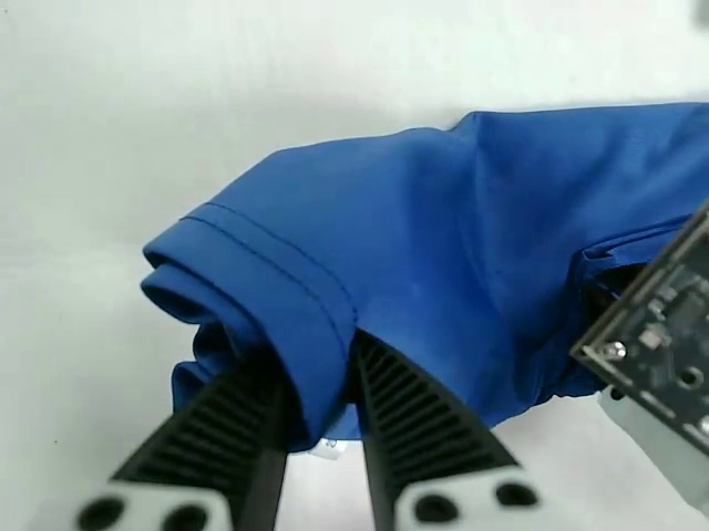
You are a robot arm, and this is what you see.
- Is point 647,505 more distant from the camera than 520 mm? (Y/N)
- N.
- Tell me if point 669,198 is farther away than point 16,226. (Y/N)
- N.
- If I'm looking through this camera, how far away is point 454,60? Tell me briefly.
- The camera sees point 454,60 at a depth of 223 mm.
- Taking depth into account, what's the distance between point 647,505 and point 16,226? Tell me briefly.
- The actual distance between point 647,505 and point 16,226 is close to 356 mm.
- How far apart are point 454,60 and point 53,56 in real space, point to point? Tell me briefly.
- The Euclidean distance from point 454,60 to point 53,56 measures 185 mm.
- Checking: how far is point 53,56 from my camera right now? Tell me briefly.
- From where the picture was taken, point 53,56 is about 233 mm away.
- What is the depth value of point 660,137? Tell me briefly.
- The z-distance from the camera to point 660,137 is 214 mm.
